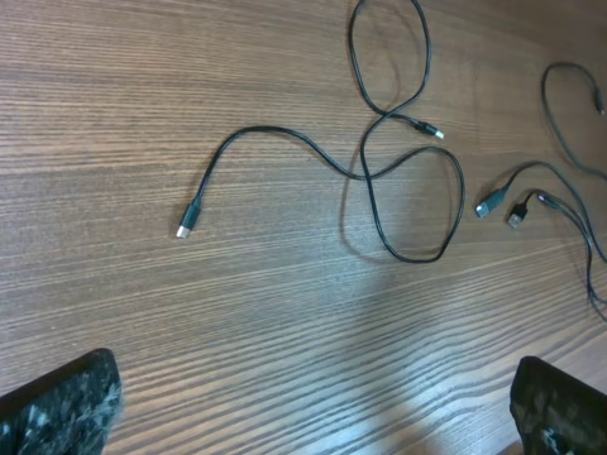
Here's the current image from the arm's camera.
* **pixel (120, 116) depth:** 262 millimeters
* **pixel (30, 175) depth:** 237 millimeters
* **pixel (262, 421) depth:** 300 millimeters
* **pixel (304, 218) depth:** 325 millimeters
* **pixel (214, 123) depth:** 292 millimeters
